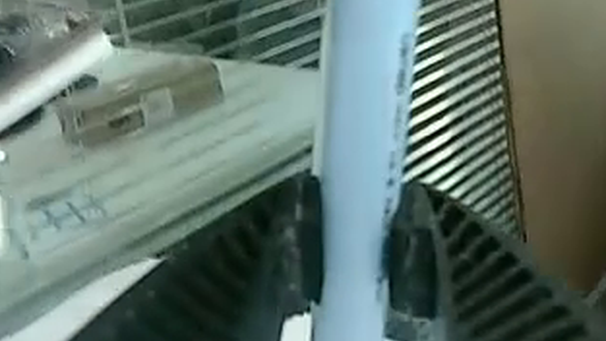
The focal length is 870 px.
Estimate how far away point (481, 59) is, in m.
1.18
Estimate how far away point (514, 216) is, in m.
1.28
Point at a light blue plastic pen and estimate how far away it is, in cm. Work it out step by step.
Location: (349, 185)
Edges: (322, 194), (397, 202)
Span in the image = √((397 - 322)² + (202 - 194)²) = 75 px
Physical span ≈ 1.1 cm
Depth = focal length · physical span / span in the image = 870 · 1.1 / 75 = 12.8 cm
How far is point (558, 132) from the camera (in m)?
1.34
